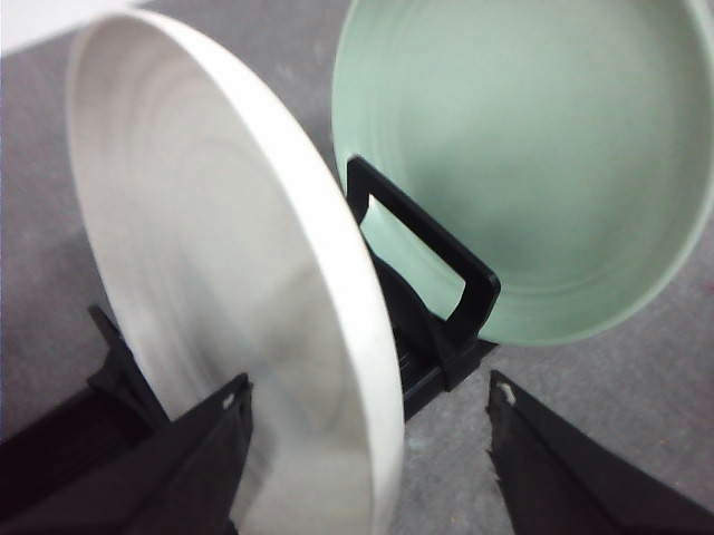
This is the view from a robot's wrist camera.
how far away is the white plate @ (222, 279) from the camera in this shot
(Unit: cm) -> about 21cm
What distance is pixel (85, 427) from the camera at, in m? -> about 0.27m
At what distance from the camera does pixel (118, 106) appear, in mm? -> about 198mm
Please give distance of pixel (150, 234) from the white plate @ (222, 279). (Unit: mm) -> about 61mm
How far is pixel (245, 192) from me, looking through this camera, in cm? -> about 17cm
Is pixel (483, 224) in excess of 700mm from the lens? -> no
